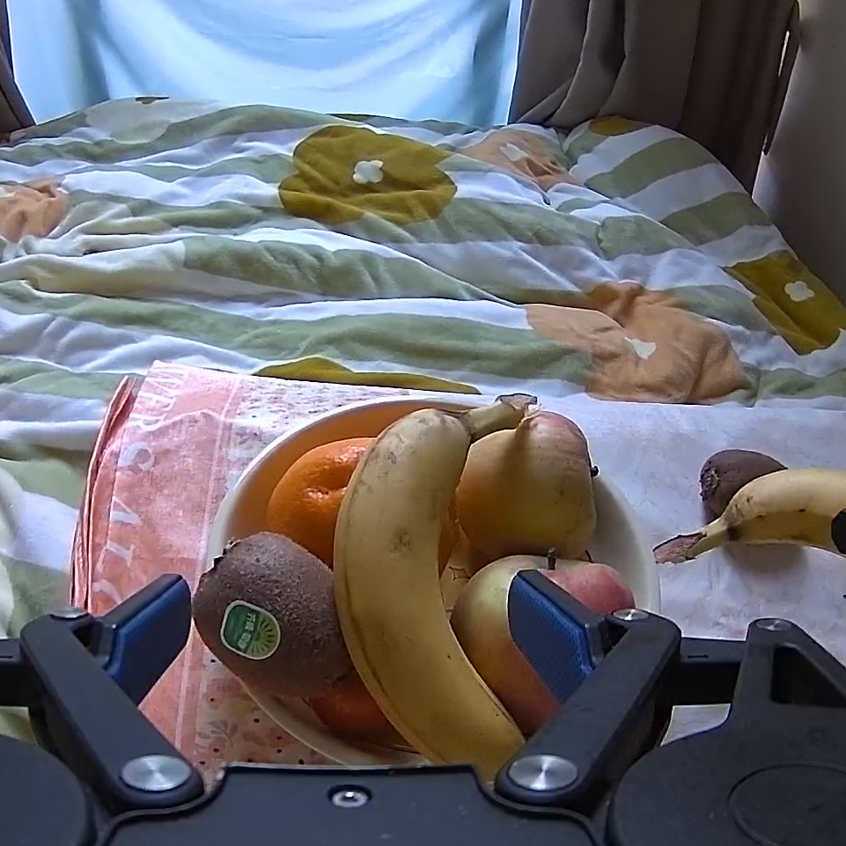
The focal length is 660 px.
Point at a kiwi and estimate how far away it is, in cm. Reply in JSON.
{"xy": [262, 606], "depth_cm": 21.5}
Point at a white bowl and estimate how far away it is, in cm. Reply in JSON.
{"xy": [620, 542], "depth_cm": 29.0}
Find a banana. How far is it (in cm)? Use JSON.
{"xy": [790, 507], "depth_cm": 23.5}
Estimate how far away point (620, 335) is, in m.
0.743
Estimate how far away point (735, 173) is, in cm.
125.4
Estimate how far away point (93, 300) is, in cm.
75.4
